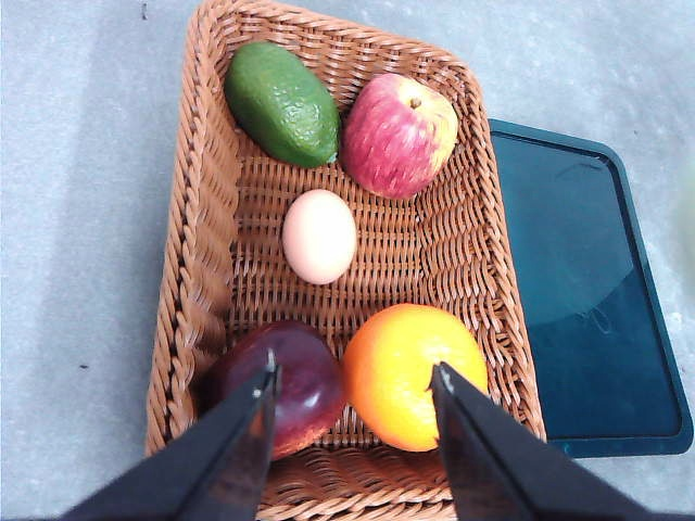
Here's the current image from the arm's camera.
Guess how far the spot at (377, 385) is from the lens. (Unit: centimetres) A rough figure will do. 24 centimetres
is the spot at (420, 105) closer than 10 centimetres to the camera no
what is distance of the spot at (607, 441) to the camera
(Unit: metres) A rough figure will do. 0.35 metres
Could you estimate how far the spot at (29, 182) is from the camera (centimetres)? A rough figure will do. 28 centimetres
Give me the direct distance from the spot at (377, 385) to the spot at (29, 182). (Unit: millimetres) 228 millimetres
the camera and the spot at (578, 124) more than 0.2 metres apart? yes
